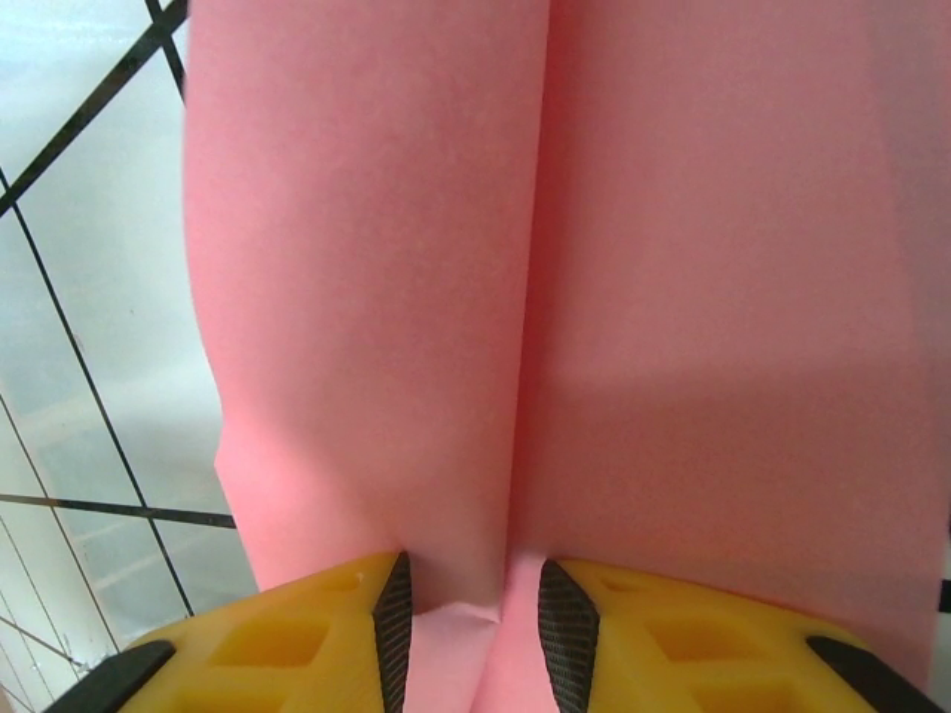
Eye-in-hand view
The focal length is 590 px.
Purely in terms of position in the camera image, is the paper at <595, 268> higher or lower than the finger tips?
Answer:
higher
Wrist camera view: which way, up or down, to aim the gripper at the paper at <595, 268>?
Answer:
up
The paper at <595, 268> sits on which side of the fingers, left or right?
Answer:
right
